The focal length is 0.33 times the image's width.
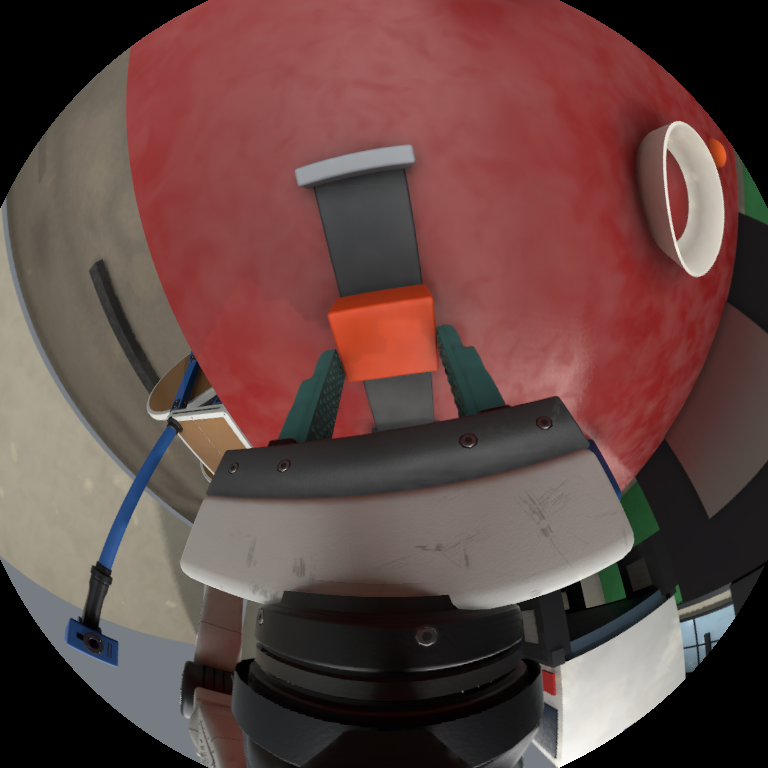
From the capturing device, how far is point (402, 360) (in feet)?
0.490

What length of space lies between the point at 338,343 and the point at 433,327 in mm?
54

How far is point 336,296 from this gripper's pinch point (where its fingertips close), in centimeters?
5.4

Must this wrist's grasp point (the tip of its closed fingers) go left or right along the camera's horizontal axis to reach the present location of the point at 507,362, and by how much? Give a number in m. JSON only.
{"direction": "right", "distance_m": 0.099}

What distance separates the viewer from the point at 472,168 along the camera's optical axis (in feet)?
0.353

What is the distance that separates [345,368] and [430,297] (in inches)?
2.58

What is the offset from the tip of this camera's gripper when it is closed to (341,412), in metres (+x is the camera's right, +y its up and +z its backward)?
(-0.041, -0.046, -0.077)

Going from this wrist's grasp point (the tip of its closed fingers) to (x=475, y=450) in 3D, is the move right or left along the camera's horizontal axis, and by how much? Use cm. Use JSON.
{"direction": "right", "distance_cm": 1.9}

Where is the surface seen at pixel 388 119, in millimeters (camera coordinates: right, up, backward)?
(3, 154, -90)

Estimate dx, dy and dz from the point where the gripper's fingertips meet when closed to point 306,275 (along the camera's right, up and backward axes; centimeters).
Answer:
(-5.4, 5.2, -0.2)

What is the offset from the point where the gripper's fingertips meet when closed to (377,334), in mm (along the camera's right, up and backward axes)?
(-6, 8, 12)

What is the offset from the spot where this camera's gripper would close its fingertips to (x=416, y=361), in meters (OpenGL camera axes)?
(0.017, -0.006, 0.002)

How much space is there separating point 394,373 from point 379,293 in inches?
1.94

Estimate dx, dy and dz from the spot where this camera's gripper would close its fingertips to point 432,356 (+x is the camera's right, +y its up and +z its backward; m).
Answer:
(0.026, -0.003, 0.004)

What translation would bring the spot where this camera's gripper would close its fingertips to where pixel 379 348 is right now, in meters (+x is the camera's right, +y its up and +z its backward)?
(-0.005, 0.001, 0.007)

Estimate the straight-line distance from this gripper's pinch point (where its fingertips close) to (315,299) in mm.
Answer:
64

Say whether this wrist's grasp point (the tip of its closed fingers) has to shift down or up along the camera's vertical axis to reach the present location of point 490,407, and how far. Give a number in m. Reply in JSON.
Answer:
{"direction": "down", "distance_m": 0.028}

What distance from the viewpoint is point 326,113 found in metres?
0.086

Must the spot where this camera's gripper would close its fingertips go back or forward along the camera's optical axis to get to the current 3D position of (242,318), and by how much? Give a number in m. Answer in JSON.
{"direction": "forward", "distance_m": 0.019}

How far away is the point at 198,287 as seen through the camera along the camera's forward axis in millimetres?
152
